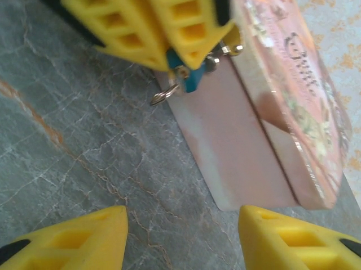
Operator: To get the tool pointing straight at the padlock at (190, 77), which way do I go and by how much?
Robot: 3 mm to the right, 49 mm up
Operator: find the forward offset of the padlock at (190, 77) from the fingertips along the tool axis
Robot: About 44 mm
